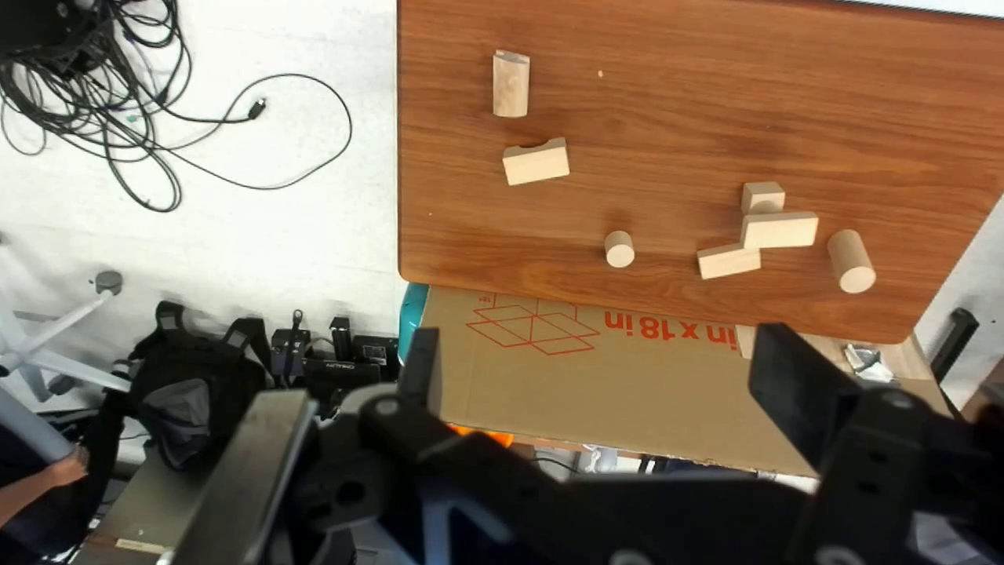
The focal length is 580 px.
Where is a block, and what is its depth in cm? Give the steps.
Position in the image: (535, 163)
Endpoints: (504, 167), (566, 155)
Apparent span = √((566 - 504)² + (167 - 155)²) = 63 px
Actual span ≈ 6.1 cm
Distance from the camera = focal length × actual span / apparent span = 580 × 6.1 / 63 = 56.2 cm
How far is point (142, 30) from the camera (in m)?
1.365
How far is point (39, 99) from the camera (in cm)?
148.7
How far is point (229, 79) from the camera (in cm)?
141.9
